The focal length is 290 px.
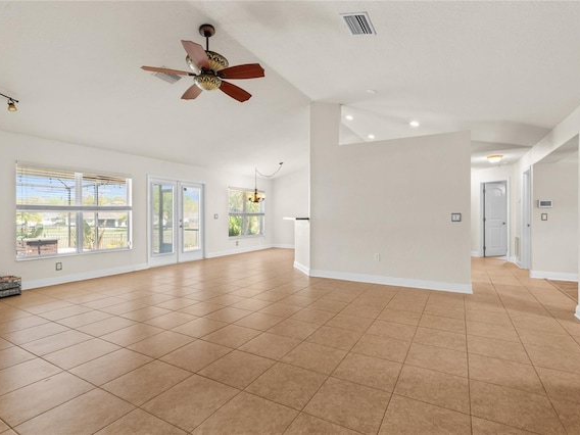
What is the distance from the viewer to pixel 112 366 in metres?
2.43

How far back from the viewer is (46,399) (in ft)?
6.61

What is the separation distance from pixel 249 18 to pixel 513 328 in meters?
4.36

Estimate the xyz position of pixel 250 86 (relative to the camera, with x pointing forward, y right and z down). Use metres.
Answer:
(4.50, -0.60, -2.02)

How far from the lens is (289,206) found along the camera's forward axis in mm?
10514

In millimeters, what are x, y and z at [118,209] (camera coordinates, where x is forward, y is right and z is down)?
(6203, -3573, -160)

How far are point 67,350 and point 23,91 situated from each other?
3.24 m

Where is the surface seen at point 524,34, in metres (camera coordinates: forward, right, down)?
(2.50, 2.07, -1.62)

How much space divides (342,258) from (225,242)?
457cm

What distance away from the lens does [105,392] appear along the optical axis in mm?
2073

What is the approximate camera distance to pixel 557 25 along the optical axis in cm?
233

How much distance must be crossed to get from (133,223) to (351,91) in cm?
524

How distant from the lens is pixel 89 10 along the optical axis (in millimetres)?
2738

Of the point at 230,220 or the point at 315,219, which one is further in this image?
the point at 230,220

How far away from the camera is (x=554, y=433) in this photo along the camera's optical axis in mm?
1594

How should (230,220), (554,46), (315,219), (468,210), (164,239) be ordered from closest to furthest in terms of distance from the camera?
(554,46), (468,210), (315,219), (164,239), (230,220)

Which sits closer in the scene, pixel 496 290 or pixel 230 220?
pixel 496 290

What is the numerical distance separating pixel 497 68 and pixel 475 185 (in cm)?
614

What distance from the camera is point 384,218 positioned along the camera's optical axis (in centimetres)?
506

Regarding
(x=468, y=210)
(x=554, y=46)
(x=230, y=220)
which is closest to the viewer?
(x=554, y=46)

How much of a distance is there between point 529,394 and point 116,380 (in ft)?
9.70

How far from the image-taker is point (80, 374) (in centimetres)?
232

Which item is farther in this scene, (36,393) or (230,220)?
(230,220)
